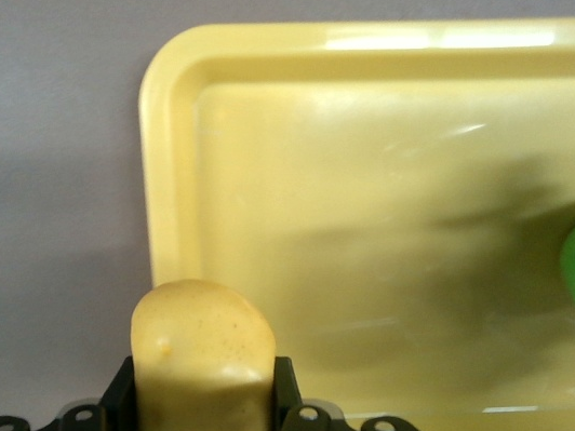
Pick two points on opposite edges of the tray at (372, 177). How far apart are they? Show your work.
True size ~ 24.3 cm
Opposite edges: (358, 24), (358, 422)
Size in the image = 422 - 24 = 398 px
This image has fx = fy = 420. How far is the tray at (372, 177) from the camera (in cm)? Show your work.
Distance = focal length * true size / size in the image = 420 * 24.3 / 398 = 25.6 cm
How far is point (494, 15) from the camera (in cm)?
22.4
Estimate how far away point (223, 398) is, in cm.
13.0
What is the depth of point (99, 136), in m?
0.237
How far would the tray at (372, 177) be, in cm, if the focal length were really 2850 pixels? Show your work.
Distance = focal length * true size / size in the image = 2850 * 24.3 / 398 = 174.0 cm
